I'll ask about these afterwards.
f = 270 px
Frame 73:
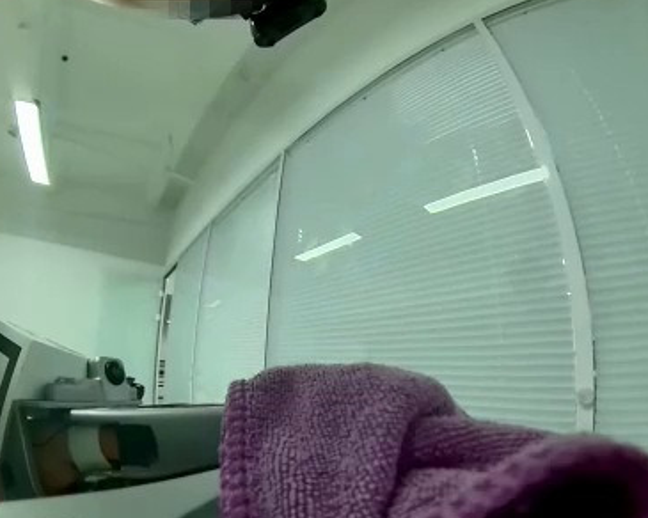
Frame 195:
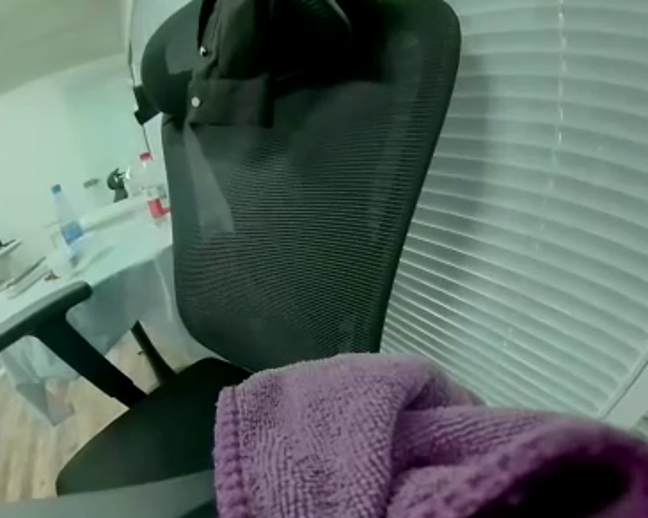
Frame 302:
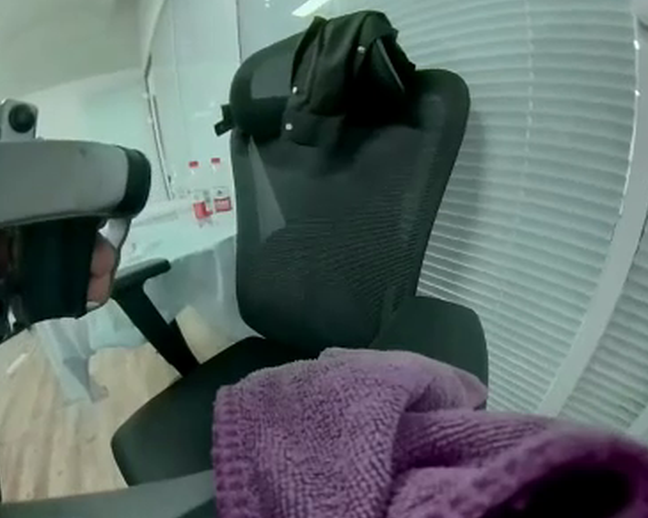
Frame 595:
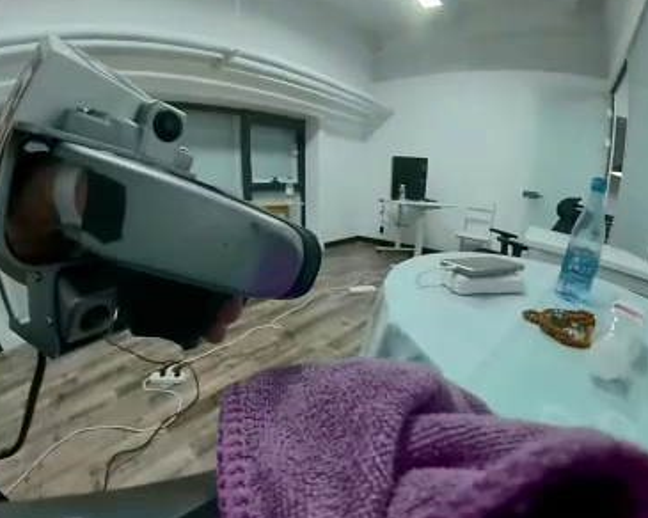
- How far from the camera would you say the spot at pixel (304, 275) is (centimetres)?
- 8.6 cm
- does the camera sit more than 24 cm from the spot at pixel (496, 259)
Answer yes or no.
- Yes
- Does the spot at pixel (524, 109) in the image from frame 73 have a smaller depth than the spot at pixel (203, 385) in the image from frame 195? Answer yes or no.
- No
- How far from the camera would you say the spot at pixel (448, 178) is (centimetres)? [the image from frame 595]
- 348.2 cm
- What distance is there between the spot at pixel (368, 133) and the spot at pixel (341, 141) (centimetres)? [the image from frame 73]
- 15.8 cm
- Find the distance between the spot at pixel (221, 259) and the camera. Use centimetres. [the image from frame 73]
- 192.5 cm
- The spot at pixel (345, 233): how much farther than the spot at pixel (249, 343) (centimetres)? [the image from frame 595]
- 283.6 cm
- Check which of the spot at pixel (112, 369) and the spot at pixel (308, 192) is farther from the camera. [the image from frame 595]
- The spot at pixel (308, 192)
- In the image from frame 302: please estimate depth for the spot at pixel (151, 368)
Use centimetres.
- 136.5 cm
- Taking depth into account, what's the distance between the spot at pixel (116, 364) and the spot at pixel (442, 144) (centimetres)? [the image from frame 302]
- 201.5 cm
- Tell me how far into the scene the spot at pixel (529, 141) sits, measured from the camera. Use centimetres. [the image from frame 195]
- 23.0 cm
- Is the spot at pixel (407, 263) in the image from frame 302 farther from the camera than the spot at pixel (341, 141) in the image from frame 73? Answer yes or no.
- No
